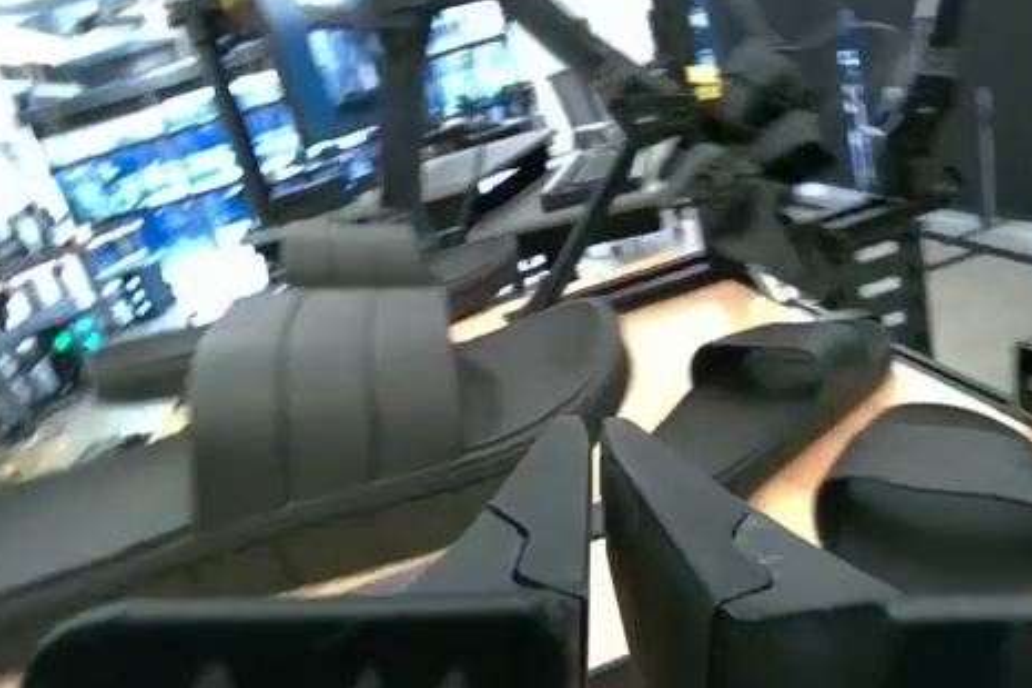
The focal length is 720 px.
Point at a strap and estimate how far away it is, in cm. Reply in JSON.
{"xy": [322, 389], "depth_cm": 23.9}
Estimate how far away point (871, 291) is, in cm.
84.9
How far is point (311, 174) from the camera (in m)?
1.236
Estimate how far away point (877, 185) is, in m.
0.871
